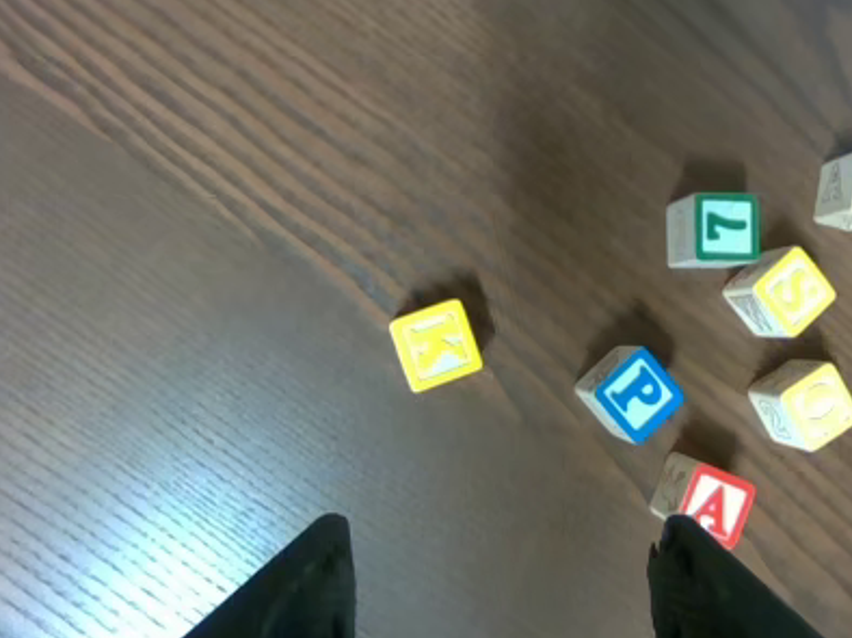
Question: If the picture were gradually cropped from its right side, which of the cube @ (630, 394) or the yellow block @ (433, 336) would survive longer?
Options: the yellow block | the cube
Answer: the yellow block

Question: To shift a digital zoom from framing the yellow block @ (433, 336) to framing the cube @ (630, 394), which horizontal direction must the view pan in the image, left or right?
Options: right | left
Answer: right

